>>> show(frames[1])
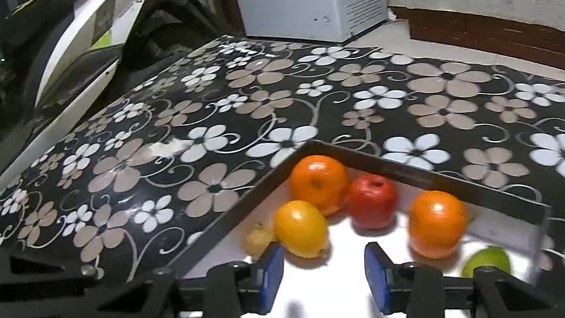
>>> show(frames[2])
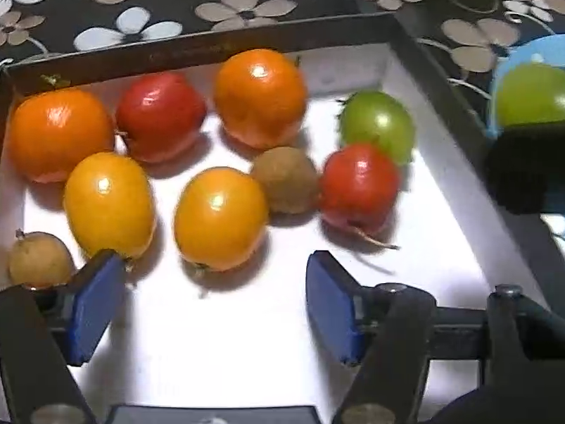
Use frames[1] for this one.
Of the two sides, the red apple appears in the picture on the right.
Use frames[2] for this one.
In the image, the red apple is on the left.
